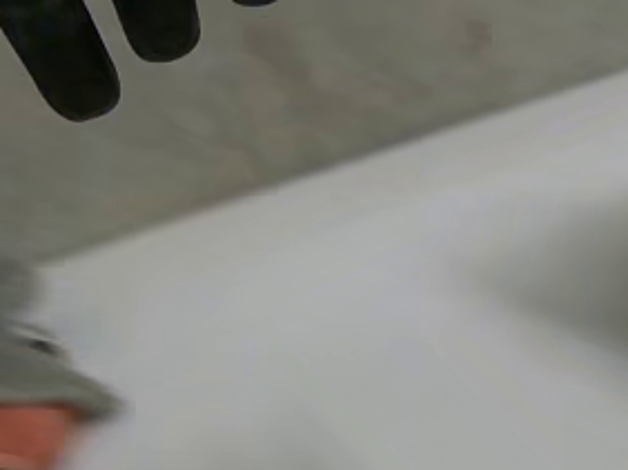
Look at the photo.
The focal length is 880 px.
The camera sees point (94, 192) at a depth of 0.69 m.
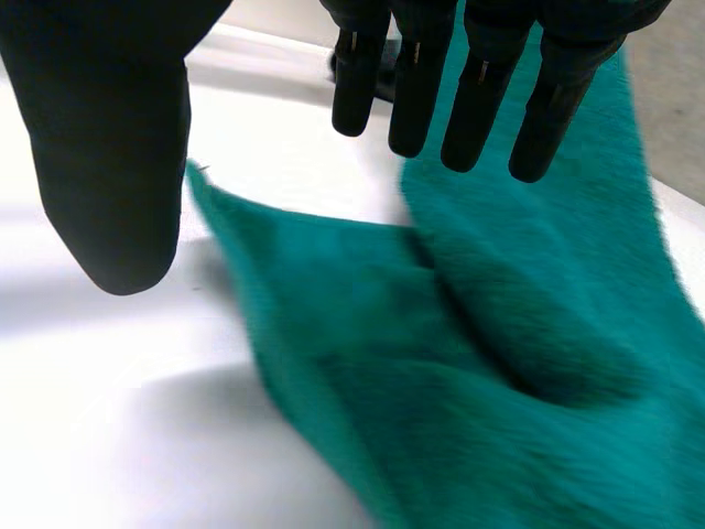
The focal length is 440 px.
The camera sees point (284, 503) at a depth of 0.17 m.
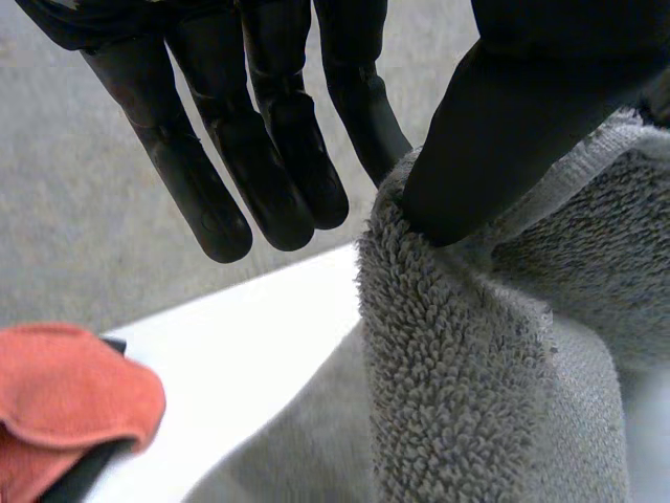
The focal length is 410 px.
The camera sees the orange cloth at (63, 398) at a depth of 0.31 m.
